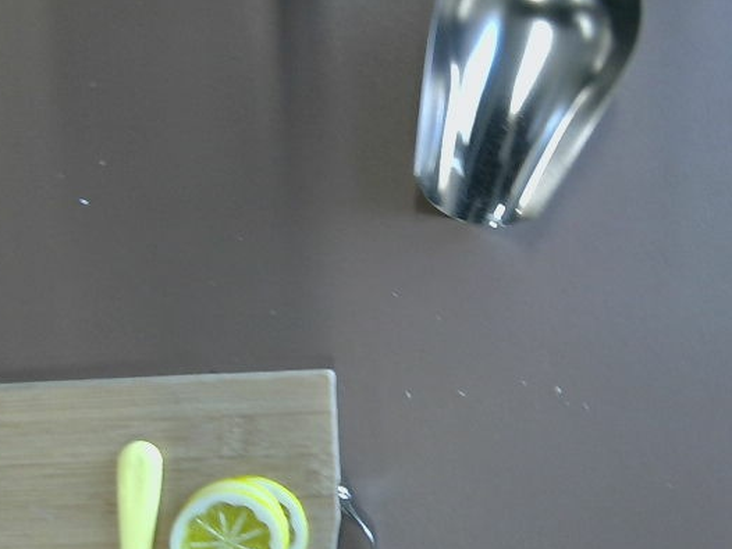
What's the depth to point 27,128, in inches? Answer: Maybe 14.0in.
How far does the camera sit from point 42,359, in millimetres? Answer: That's 355mm.
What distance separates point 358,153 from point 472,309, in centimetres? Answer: Somewhere around 10.4cm.
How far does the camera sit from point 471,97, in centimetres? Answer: Approximately 32.0cm.
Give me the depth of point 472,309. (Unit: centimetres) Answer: Point 472,309 sits about 34.4cm away.
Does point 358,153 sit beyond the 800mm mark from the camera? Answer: No
